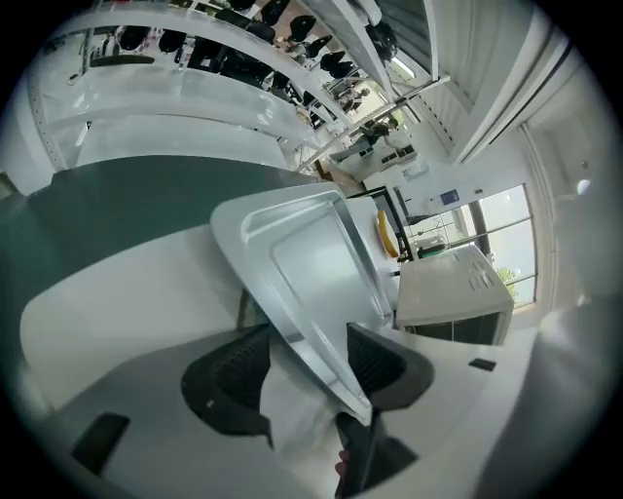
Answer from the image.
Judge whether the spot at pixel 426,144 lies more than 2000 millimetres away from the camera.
yes
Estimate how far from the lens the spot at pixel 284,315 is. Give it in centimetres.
Roughly 10 centimetres.
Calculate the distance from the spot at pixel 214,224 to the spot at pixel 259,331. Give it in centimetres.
It's about 7 centimetres.
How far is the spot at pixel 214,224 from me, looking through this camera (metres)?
Approximately 0.09 metres.
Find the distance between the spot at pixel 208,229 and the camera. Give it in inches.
It's about 4 inches away.
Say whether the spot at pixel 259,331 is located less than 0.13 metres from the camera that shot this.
yes
